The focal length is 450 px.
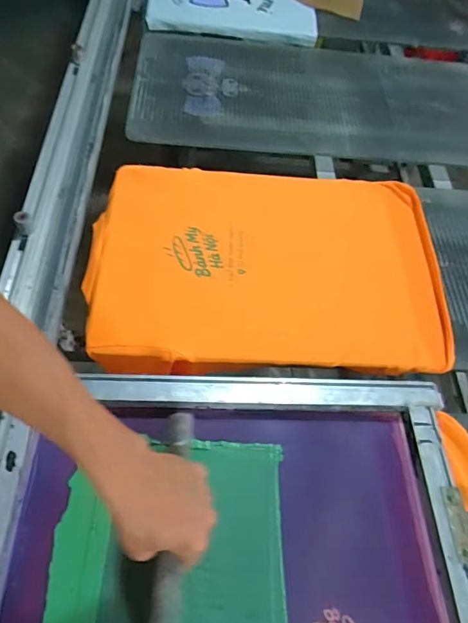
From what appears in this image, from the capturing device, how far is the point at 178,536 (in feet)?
1.28

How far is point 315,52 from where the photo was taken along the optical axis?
3.591ft

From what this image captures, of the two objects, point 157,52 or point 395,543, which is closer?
point 395,543

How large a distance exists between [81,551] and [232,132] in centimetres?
78.8

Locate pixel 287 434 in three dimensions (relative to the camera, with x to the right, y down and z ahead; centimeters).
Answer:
(7.4, 17.0, 61.5)

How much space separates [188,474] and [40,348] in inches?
6.96

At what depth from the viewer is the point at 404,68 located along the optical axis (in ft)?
3.52

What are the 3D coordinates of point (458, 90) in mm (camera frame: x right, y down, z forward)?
(504, -495, 1001)

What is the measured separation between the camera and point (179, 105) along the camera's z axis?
37.96 inches

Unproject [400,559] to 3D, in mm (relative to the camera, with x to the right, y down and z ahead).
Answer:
(203, 303, 546)

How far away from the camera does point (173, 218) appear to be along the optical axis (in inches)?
30.94

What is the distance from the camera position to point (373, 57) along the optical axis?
109.9 cm

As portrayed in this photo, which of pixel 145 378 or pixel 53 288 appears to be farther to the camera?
pixel 53 288

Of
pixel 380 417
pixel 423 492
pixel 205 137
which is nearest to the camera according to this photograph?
pixel 423 492

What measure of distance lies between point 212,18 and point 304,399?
3.433 ft

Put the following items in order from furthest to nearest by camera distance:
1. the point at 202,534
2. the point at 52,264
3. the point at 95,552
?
1. the point at 52,264
2. the point at 95,552
3. the point at 202,534

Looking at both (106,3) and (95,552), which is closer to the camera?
(95,552)

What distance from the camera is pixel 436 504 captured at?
21.88 inches

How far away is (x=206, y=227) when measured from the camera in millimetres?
781

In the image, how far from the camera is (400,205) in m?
0.82

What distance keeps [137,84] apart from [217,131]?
0.23 metres

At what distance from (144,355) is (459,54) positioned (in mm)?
1041

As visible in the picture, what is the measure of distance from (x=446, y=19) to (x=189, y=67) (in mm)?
725
